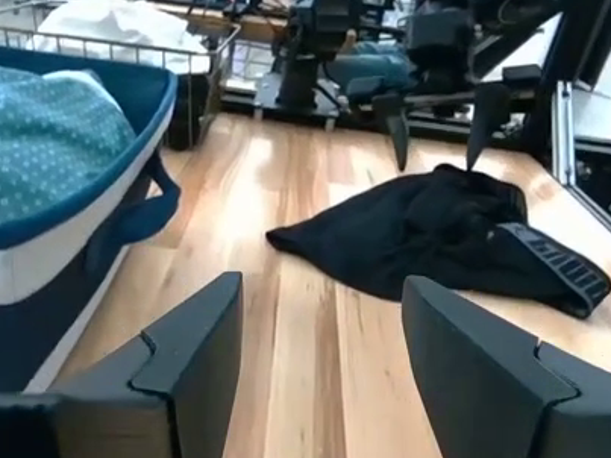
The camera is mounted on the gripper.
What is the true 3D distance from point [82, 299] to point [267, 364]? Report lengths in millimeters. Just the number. 120
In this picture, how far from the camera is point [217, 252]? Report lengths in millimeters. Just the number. 405
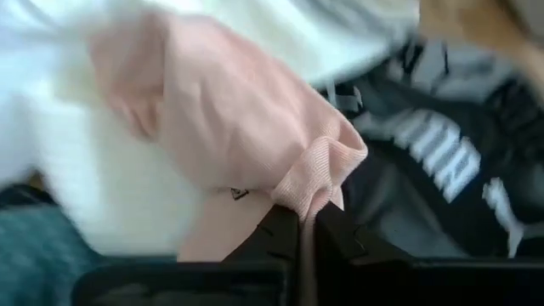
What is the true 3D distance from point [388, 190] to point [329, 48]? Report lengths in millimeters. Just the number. 98
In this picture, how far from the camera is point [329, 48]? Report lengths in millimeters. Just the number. 175
